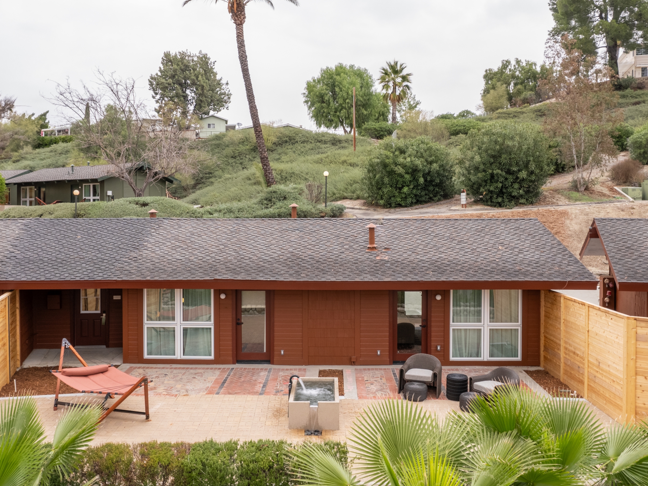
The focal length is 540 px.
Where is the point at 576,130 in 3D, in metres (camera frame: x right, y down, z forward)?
(14.41, -6.44, 30.87)

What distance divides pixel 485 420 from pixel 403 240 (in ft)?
27.1

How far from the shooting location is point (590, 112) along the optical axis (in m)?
30.2

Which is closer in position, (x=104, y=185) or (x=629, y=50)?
(x=104, y=185)

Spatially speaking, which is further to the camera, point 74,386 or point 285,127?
point 285,127

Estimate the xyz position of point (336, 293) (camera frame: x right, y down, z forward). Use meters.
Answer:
(0.29, 1.13, 12.13)

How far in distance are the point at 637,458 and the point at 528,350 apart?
24.4 feet

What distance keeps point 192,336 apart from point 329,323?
314 centimetres

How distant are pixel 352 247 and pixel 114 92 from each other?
91.2 ft

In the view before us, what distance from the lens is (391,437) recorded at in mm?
5301

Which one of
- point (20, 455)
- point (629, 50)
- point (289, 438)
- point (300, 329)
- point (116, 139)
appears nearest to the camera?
point (20, 455)

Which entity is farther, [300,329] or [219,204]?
[219,204]

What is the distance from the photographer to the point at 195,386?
10729mm

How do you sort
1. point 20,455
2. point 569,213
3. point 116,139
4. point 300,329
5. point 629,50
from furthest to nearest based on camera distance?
point 629,50 > point 116,139 > point 569,213 > point 300,329 > point 20,455

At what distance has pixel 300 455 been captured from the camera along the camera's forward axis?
533cm

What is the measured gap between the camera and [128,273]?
37.9ft

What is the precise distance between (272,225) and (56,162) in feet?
165

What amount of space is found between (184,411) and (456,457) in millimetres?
5779

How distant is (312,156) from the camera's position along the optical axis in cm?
4693

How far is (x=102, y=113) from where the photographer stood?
35508 mm

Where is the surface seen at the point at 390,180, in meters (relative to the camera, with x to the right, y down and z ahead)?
(3.80, -3.60, 30.63)

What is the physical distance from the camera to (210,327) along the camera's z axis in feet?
39.9

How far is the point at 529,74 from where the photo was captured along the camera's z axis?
68237 mm
